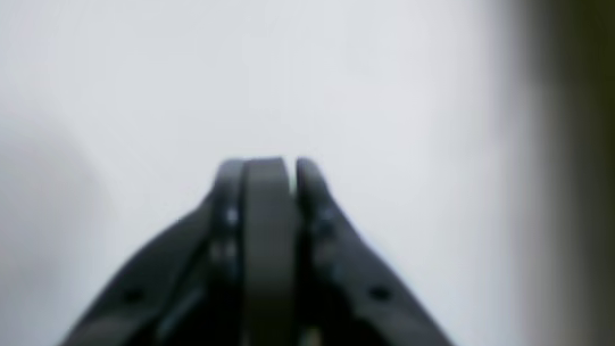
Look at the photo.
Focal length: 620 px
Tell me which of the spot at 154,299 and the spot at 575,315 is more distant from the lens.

the spot at 575,315

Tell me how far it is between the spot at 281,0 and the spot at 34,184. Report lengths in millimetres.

75 mm

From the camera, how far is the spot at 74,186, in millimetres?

149 mm

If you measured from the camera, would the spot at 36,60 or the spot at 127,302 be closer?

the spot at 127,302

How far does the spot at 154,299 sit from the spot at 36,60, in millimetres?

97 mm

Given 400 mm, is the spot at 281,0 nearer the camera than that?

yes

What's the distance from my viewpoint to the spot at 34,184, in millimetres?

149 mm

